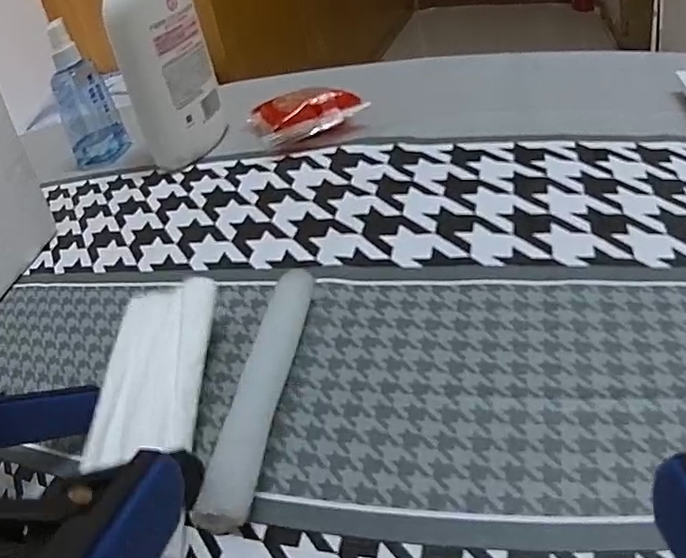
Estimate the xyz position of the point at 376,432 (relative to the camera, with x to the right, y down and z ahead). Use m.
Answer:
(0.011, 0.051, 0.185)

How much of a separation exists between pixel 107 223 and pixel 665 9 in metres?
1.919

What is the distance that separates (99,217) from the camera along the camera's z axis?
36.5cm

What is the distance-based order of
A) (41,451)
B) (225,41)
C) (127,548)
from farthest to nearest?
(225,41)
(41,451)
(127,548)

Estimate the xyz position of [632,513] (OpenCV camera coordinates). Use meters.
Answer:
(0.081, 0.068, 0.139)

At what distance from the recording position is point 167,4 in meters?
0.336

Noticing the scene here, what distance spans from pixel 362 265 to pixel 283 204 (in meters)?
0.081

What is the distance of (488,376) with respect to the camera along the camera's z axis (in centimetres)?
19.2

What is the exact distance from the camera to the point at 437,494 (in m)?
0.161

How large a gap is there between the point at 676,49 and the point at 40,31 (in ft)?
6.472

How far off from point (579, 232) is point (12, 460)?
0.273m

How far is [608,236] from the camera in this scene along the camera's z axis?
23.4 centimetres

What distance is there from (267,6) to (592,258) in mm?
1683

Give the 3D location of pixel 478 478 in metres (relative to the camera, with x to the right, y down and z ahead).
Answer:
(0.040, 0.060, 0.162)

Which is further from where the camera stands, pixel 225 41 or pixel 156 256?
pixel 225 41

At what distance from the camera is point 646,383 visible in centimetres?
17.1

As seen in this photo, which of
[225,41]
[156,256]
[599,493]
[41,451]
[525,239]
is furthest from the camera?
[225,41]

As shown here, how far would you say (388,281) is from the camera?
243 millimetres

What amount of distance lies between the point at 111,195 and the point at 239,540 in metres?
0.297

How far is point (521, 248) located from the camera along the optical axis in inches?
9.52

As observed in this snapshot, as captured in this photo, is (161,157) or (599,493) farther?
(161,157)

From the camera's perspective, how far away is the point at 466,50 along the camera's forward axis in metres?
2.698

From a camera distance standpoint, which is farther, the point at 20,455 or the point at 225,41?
the point at 225,41
